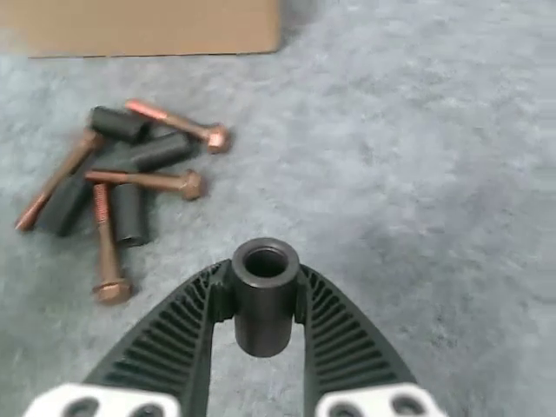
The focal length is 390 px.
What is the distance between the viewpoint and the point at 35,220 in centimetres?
23.7

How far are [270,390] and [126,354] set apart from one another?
0.137m

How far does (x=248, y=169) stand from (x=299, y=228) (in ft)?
0.168

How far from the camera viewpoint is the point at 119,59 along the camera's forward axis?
0.282 metres

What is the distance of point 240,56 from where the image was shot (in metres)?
0.280

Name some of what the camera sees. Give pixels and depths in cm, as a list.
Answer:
- sleeve (265, 316): 12.1 cm

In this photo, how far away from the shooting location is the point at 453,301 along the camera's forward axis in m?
0.219

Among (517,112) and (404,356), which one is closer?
(404,356)

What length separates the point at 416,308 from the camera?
21.8 centimetres

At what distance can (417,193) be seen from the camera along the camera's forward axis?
241 millimetres

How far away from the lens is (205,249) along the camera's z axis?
0.232 metres

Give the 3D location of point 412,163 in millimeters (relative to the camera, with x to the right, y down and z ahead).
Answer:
(80, -28, 248)

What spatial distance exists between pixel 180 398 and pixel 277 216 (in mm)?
164

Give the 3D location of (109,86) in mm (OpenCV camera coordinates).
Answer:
(-123, -85, 274)

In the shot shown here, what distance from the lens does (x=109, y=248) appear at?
0.733ft

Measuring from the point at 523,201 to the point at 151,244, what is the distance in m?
0.226

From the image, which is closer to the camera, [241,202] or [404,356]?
[404,356]
